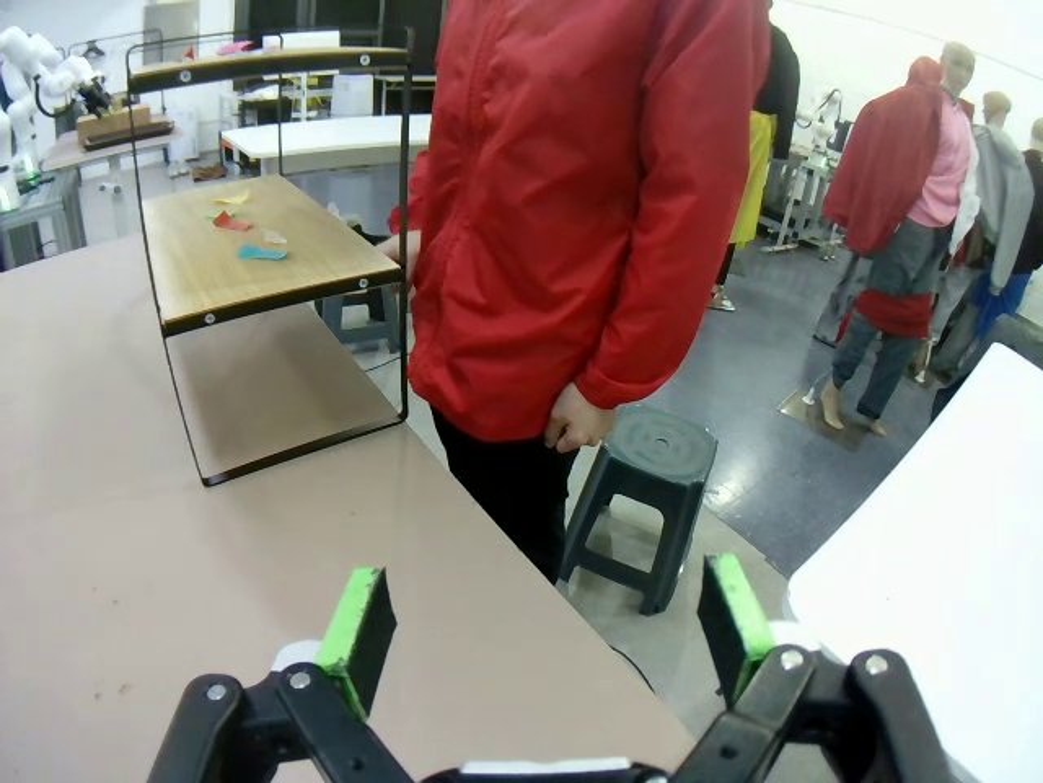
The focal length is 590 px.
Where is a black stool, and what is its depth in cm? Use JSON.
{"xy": [646, 490], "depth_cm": 126.4}
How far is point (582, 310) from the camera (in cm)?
58.4
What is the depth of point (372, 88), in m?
4.916
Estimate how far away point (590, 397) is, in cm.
60.6
